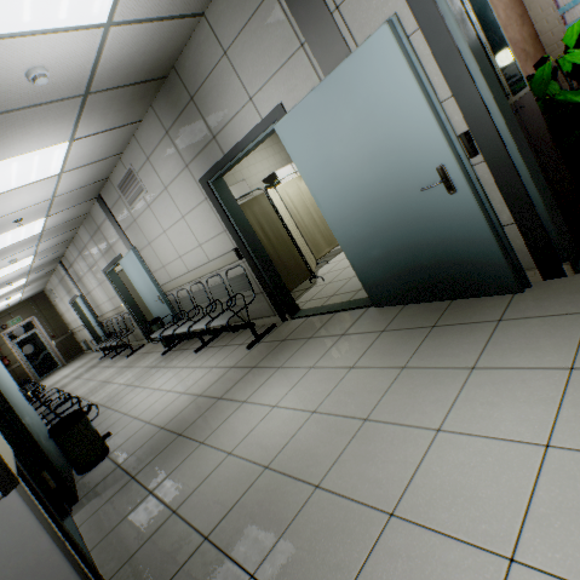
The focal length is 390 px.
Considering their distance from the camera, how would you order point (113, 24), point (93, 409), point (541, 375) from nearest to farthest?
point (541, 375) < point (113, 24) < point (93, 409)

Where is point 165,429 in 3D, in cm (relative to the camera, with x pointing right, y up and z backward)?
(-128, -140, -409)

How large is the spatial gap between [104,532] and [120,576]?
2.11ft

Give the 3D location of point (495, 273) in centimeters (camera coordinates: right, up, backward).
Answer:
(146, 13, -278)

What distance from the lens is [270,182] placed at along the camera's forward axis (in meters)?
9.27

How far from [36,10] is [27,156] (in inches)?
91.1

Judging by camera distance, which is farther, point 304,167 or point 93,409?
point 93,409

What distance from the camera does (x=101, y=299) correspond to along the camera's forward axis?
11.2 m

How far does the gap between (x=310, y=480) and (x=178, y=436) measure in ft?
6.28

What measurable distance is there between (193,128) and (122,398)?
4261 mm

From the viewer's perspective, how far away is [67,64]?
120 inches

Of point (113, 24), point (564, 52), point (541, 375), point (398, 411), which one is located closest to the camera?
point (541, 375)

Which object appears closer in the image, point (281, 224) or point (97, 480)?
point (97, 480)

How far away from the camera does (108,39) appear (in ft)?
9.94

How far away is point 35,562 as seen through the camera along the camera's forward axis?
141 cm

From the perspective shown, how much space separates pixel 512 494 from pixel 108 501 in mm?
3068

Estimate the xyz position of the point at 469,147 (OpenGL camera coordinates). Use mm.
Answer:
(1219, 982, -2587)

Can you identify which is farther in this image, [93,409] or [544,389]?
[93,409]

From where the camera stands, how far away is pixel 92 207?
7922mm

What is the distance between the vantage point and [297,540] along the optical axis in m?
1.93

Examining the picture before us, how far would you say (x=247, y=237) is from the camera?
16.3 feet

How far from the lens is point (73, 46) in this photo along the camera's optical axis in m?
2.88

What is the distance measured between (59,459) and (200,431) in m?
1.61
